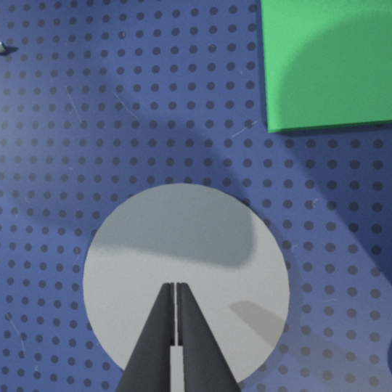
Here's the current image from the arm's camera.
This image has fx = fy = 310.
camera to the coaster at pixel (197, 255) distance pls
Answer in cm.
about 15.3 cm
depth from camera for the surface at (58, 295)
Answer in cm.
about 16.4 cm
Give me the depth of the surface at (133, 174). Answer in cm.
about 16.2 cm
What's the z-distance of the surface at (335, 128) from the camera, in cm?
about 15.2 cm
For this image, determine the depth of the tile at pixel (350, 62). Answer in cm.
about 14.6 cm
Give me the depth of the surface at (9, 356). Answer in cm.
about 16.6 cm
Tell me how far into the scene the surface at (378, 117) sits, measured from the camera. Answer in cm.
about 14.4 cm
